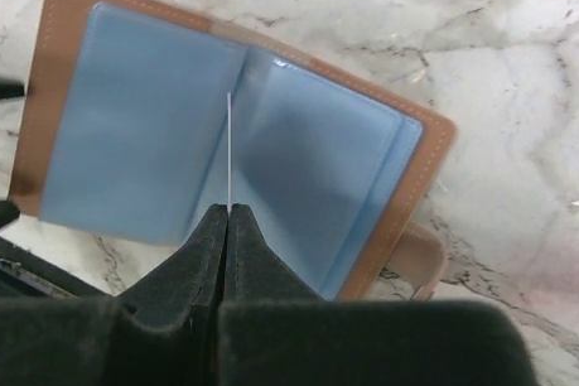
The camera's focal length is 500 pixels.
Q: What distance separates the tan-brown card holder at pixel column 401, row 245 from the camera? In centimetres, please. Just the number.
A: 18.7
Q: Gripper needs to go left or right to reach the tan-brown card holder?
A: right
